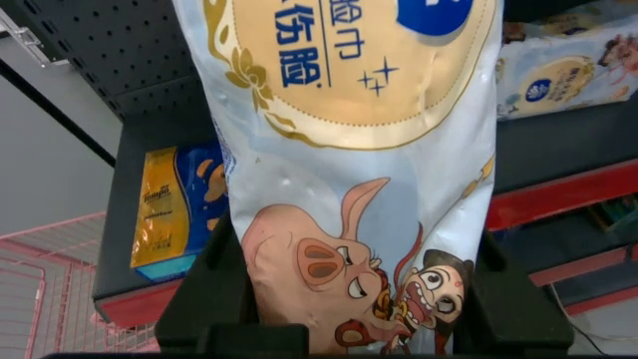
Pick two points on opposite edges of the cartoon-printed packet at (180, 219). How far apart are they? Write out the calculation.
Actual span: about 15.4 cm
Opposite edges: (173, 279), (191, 145)
Span in the image = sqrt((191 - 173)^2 + (279 - 145)^2) = 135 px
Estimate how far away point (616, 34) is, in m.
0.33
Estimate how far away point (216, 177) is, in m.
0.36
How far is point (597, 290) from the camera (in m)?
1.01
